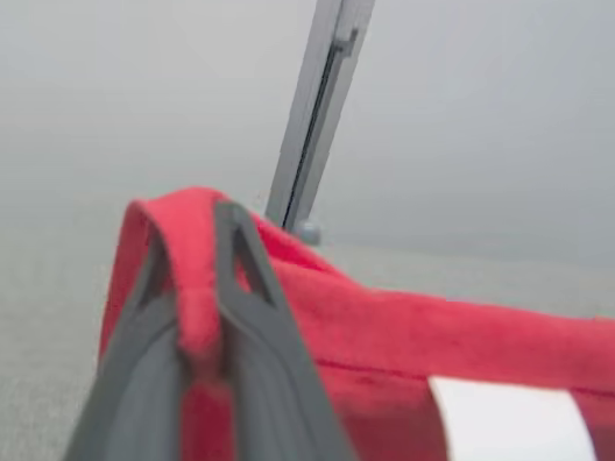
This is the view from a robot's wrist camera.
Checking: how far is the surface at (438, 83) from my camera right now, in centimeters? Around 74.4 centimeters.
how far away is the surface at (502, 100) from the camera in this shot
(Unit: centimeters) Looks like 77.9 centimeters.
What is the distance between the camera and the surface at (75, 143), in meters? I'd say 0.636 meters.
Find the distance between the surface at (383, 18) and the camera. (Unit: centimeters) About 68.3 centimeters.
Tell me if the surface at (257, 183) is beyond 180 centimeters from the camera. No
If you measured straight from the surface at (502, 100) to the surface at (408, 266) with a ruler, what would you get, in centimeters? 38.9 centimeters or so.
